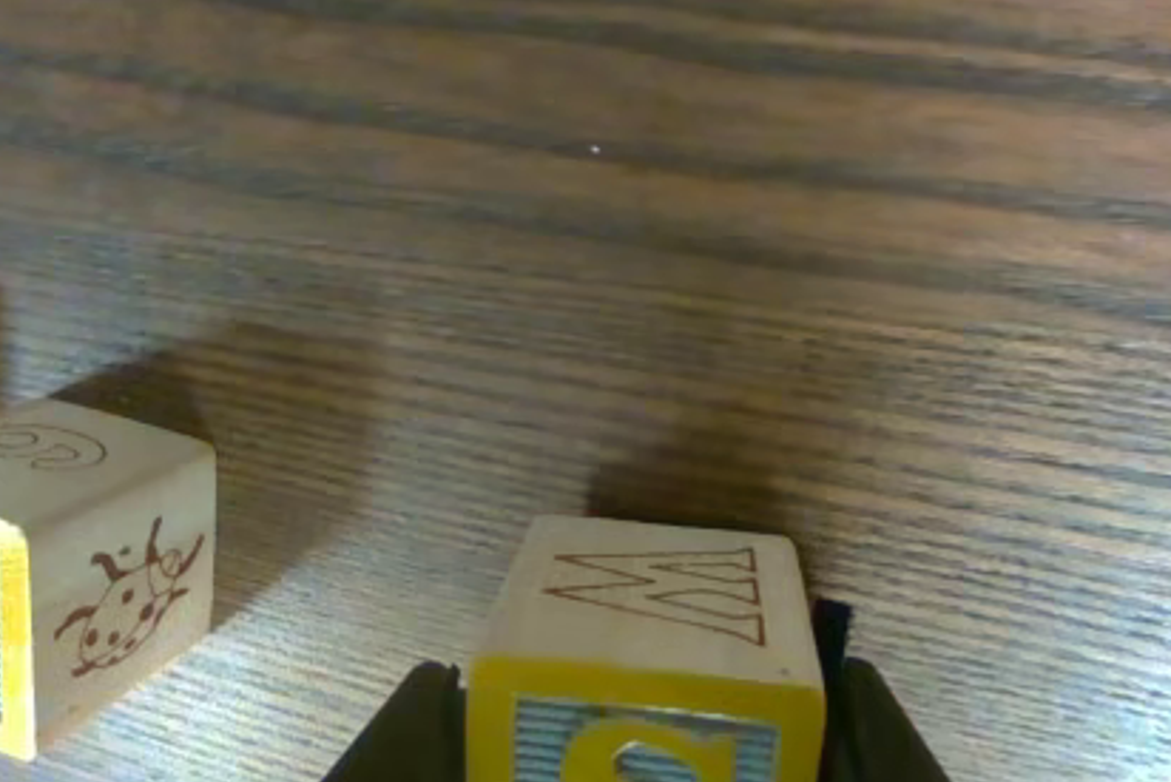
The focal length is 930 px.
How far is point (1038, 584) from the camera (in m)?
0.10
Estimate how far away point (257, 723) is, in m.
0.14
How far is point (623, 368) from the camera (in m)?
0.11
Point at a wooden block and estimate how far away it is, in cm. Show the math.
Position in the image: (646, 700)
Opposite edges: (470, 706), (822, 706)
Apparent size = 822 − 470 = 352 px
Physical size ≈ 2.9 cm
Distance from the camera = focal length × physical size ÷ apparent size = 930 × 2.9 ÷ 352 = 7.7 cm
